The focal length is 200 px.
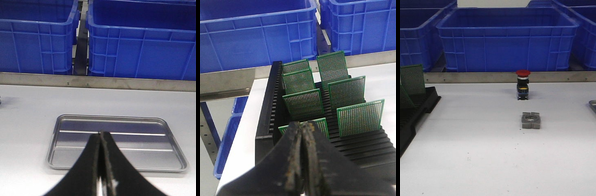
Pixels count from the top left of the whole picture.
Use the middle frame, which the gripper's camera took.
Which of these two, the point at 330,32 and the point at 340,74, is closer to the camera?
the point at 340,74

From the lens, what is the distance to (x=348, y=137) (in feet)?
1.010

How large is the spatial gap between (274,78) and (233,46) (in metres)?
0.238

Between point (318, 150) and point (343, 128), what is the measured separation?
0.740 feet

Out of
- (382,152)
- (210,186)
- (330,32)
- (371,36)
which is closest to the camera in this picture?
(382,152)

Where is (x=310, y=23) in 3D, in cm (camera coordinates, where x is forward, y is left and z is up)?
(51.4, -3.1, 19.3)

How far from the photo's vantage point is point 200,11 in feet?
2.505

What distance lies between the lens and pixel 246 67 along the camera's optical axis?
1.931 ft

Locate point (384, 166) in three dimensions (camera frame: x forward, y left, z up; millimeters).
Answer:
(257, -109, -87)

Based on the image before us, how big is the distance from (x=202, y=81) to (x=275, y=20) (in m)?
0.283

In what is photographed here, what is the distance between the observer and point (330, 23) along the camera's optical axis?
0.594 meters

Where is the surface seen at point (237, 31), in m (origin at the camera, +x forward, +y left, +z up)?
(0.515, 0.157, 0.173)

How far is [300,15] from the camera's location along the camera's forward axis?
496mm

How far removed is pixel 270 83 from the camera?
1.177 ft

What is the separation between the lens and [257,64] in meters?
0.584

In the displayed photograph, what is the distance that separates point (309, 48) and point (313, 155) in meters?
0.506

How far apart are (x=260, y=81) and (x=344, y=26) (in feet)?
0.917

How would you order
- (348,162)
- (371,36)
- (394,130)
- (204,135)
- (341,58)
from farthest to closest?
(204,135) > (371,36) > (341,58) > (394,130) > (348,162)

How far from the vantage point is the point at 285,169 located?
68mm

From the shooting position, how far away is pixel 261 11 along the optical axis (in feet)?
2.614

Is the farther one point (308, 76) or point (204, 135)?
point (204, 135)

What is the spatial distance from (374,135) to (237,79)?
43.3 cm

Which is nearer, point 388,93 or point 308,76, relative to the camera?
point 308,76
